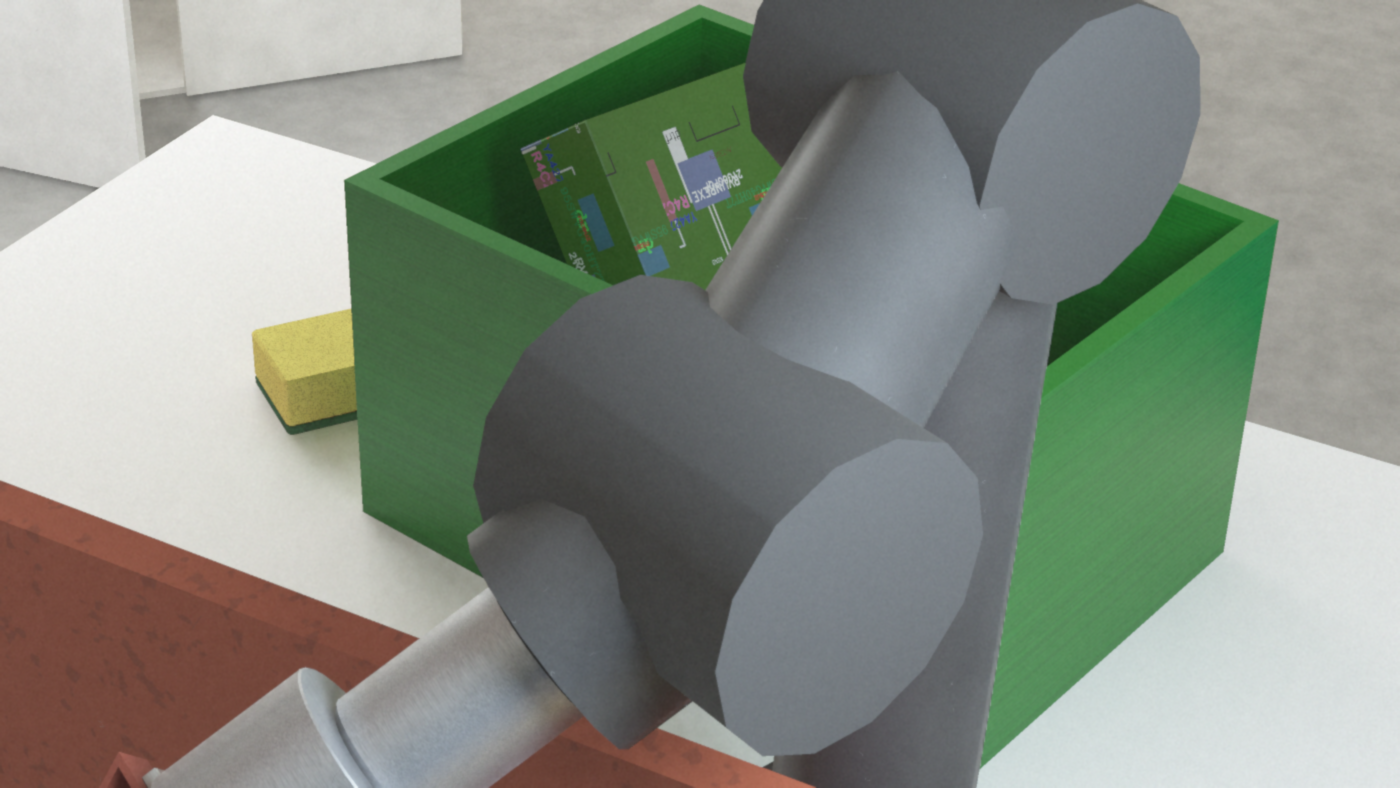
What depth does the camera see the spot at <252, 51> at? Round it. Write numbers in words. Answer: three hundred forty-one centimetres
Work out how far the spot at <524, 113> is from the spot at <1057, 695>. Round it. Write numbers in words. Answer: forty-four centimetres
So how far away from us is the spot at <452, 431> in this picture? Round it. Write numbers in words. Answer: one hundred forty-four centimetres
